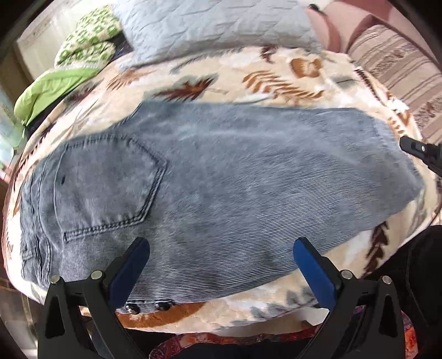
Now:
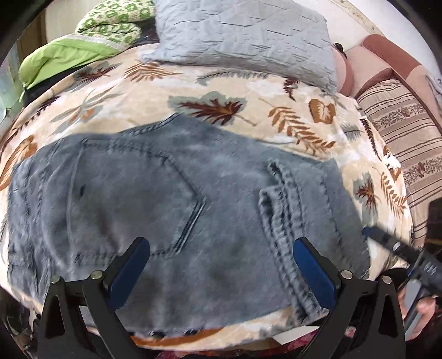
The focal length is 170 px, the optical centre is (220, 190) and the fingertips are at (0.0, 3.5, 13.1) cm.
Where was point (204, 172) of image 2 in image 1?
[166, 141]
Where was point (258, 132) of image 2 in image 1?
[229, 97]
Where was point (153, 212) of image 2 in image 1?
[118, 185]
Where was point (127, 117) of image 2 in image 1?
[109, 120]
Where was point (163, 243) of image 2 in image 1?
[128, 212]
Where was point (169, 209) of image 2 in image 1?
[133, 180]
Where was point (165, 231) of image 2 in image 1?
[130, 199]
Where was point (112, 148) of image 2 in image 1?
[86, 143]
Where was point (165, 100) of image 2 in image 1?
[141, 96]
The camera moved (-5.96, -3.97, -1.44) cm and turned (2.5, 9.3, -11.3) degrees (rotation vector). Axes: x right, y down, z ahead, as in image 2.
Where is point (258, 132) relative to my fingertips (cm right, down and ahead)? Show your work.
Same point in image 1: (229, 97)
Lens distortion: significant, but it mostly cancels in the depth
With the camera's turn undone = (229, 97) rotated by (-2.5, -9.3, 11.3) degrees = (219, 107)
Shift in x = 219 - 258 = -39 px
Pixels from centre = 219 - 220 = -1 px
Depth = (focal length * move right - pixels from centre * move ahead) / shift = (170 * (-5.96) - (-1) * (-1.44)) / (-39) = (-1013.2 - 1.44) / (-39) = -1014.64 / (-39) = 26.0 cm
Right of the camera ≈ 6.2 cm
Down from the camera ≈ -9.2 cm
From the fingertips = (right, down, depth) - fingertips = (6.2, -9.2, 26.0) - (0.0, 3.5, 13.1) = (6.2, -12.7, 12.9) cm
Is that point where the fingertips would close? no
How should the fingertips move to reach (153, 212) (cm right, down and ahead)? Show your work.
Same point in image 1: (118, 185)
Lens distortion: too large to triangulate
Depth ≈ 14.1 cm
Right of the camera ≈ -5.9 cm
Down from the camera ≈ 2.0 cm
From the fingertips = (right, down, depth) - fingertips = (-5.9, 2.0, 14.1) - (0.0, 3.5, 13.1) = (-5.9, -1.5, 1.0) cm
Is that point where the fingertips would close? no
